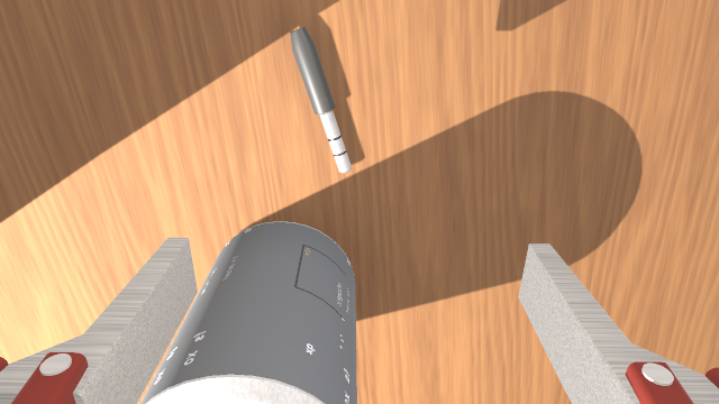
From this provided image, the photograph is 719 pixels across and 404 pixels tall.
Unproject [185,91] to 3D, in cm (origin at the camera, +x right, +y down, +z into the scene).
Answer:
(-7.7, -4.9, 20.3)

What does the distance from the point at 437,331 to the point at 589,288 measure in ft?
0.28

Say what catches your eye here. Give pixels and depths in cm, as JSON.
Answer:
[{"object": "can", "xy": [267, 326], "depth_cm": 15.3}, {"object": "plug", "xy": [319, 93], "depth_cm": 19.5}]

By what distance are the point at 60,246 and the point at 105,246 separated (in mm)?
23

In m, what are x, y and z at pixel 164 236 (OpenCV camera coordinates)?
(-0.099, 0.017, 0.232)

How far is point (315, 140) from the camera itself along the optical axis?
21.3cm

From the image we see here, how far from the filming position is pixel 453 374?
0.892 ft

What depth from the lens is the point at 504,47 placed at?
0.20m

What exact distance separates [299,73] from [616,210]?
0.557 ft

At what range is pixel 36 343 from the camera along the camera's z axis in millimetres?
258

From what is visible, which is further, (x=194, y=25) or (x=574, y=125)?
(x=574, y=125)

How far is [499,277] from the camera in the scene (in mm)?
245

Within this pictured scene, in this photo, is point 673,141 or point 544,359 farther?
point 544,359

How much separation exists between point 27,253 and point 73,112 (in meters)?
0.08

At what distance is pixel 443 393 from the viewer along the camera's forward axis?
27.8 centimetres

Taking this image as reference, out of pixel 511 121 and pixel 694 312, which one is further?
pixel 694 312

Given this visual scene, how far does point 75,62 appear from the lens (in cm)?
19.7

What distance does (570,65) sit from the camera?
201 millimetres
